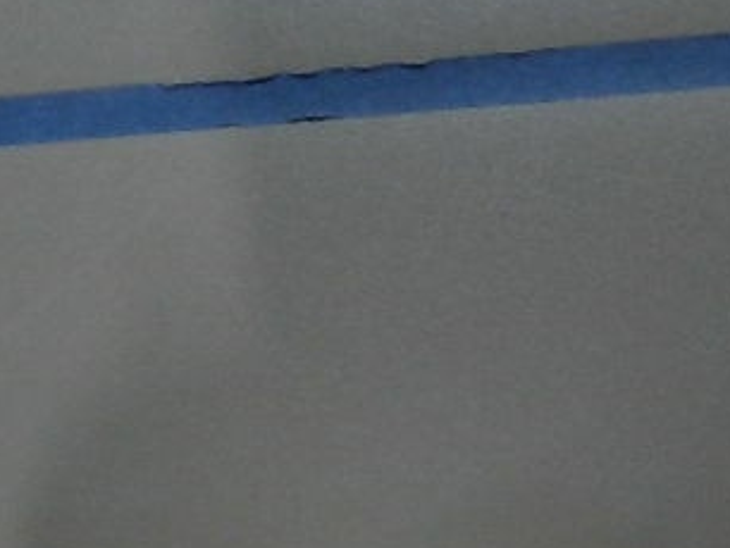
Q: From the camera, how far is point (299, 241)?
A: 0.221 meters
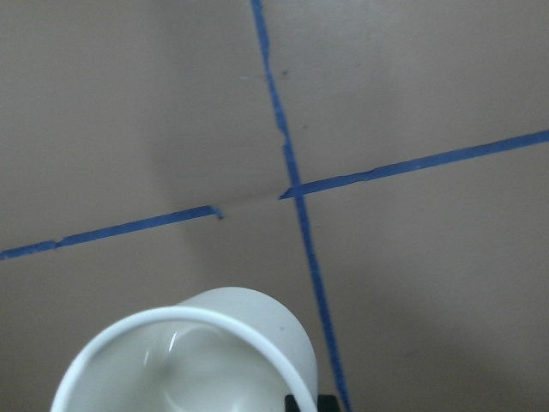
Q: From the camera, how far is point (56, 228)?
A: 0.424 meters
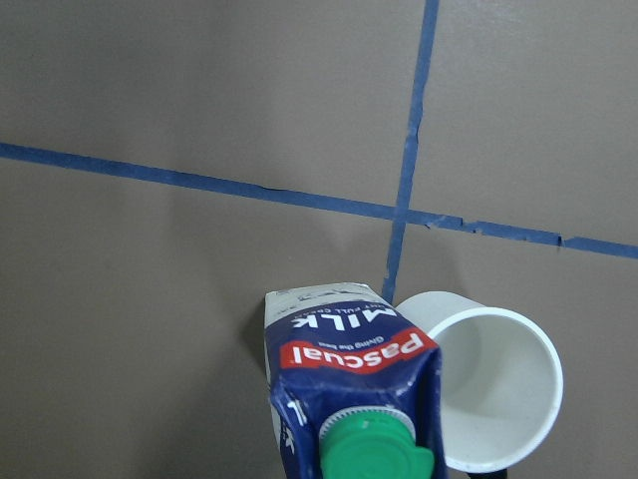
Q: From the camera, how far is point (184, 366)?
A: 0.329 meters
